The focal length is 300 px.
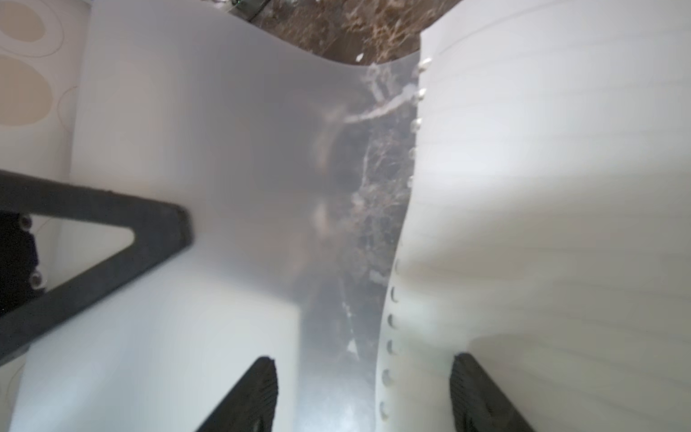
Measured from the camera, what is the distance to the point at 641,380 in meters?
0.073

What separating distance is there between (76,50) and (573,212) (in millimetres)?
800

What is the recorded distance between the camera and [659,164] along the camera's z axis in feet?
0.235

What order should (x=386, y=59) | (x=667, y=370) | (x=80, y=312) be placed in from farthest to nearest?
(x=386, y=59), (x=80, y=312), (x=667, y=370)

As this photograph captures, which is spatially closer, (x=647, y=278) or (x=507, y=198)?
(x=647, y=278)

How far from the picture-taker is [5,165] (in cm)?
51.7

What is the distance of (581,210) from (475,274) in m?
0.035

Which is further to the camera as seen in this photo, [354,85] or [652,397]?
[354,85]

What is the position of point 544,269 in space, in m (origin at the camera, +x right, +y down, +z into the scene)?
(0.059, 0.015, 0.087)

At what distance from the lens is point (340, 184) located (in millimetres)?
148

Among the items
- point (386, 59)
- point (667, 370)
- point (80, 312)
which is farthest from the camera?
point (386, 59)

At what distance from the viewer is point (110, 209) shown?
0.105 m

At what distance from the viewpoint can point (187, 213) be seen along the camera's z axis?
0.118 m

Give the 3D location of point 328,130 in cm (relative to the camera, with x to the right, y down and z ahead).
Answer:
(-0.8, -4.2, 15.6)

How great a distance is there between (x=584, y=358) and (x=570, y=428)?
1.8 cm

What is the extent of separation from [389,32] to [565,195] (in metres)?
0.101

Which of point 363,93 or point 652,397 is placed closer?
point 652,397

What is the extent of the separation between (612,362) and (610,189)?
0.138 feet

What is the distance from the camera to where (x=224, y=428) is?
0.069 metres

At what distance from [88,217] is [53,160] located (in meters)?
0.631

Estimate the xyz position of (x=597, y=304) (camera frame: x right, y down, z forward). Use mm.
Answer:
(68, 22, 79)

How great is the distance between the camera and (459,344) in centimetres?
10.2

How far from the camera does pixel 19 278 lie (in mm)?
111
